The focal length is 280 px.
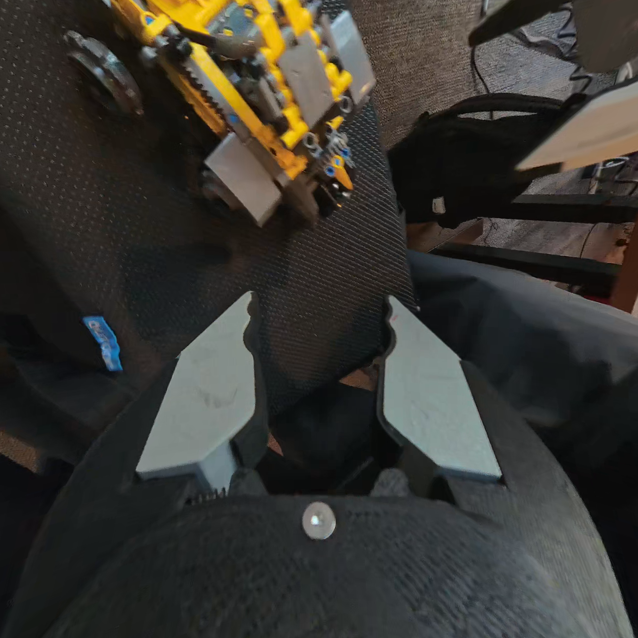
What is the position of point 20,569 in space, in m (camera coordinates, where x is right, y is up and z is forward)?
(-0.210, -0.177, 0.198)

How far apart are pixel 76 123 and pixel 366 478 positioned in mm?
304

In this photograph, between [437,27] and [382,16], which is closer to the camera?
[382,16]

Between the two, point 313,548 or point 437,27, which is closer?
point 313,548

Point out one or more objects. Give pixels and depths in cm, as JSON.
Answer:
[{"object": "black backpack", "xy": [462, 157], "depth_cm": 72.5}, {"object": "loose grey wheel", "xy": [103, 79], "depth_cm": 14.6}, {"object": "blue tag", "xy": [103, 343], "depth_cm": 19.2}]

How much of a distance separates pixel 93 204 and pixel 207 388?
0.551 feet

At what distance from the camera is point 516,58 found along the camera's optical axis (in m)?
1.093

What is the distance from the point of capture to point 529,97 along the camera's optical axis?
26.00 inches

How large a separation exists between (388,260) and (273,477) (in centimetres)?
24.3

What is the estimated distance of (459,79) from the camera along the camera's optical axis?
98.1cm

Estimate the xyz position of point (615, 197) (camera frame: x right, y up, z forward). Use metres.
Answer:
(0.748, 0.304, 0.715)

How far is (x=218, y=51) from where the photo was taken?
13.0 cm

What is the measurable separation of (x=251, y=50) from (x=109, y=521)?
0.573ft

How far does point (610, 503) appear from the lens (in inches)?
7.68

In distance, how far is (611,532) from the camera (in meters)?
0.187

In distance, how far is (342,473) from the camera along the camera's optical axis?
22.3 cm

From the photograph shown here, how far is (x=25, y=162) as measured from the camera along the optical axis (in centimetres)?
15.9
